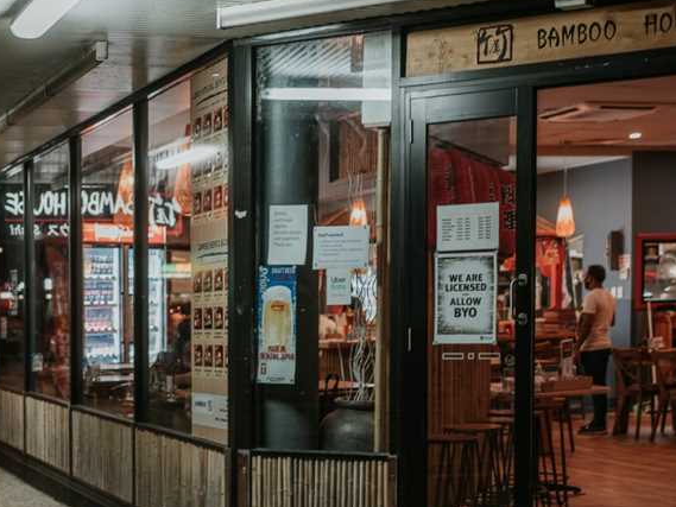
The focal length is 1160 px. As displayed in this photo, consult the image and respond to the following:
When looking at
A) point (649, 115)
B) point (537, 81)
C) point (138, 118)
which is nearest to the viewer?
point (537, 81)

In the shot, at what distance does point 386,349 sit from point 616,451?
17.5 ft

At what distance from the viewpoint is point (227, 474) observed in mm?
6854

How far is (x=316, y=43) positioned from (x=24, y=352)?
6676mm

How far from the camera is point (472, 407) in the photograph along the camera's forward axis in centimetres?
626

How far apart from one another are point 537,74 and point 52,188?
6.63 m

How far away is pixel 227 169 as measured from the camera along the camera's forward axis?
23.0 ft

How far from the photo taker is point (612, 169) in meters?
15.8

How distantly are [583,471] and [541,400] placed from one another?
2.15m

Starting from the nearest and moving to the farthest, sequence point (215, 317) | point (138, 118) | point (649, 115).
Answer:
point (215, 317) < point (138, 118) < point (649, 115)

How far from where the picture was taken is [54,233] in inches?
440

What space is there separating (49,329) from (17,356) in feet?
4.16

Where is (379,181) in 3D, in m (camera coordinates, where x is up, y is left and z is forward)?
(0.40, -0.23, 6.40)

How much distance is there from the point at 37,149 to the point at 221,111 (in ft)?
16.7

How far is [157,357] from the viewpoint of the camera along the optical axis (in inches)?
325

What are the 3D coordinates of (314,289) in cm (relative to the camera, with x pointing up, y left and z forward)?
(-21, 14, 667)

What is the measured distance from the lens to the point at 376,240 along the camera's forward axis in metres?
6.44

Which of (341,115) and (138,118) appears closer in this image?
(341,115)

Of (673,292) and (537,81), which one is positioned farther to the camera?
(673,292)

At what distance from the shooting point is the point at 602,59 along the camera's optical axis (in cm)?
566

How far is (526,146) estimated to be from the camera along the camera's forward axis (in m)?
5.89

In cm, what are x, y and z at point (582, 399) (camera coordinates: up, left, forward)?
(-182, -305, 1444)
